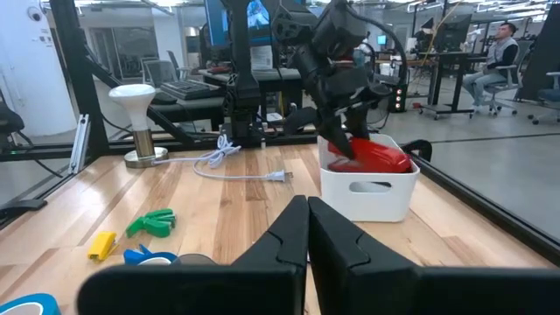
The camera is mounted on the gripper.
Input: What's the along-axis gap between the gripper tips and the white bin located at column 366, row 201?
Output: Still 26.1 cm.
Input: What side-to-side motion aligns the claw with the white bin located at column 366, row 201?
Output: 10.8 cm to the right.
